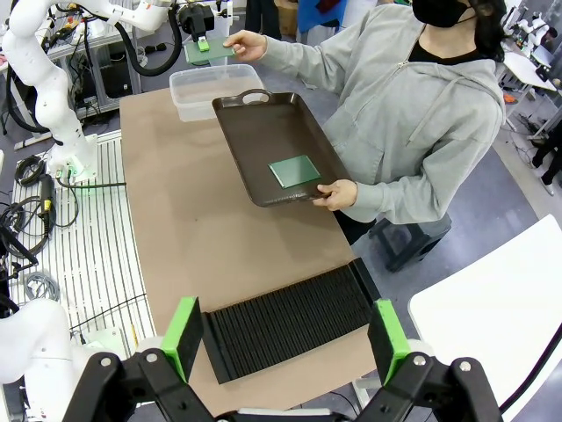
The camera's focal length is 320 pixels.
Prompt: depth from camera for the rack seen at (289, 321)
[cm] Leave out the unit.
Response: 77.0

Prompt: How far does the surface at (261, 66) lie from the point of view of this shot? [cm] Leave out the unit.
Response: 267.6

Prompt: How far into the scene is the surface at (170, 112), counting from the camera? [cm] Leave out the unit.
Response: 107.8

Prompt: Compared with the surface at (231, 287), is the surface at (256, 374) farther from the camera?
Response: No.

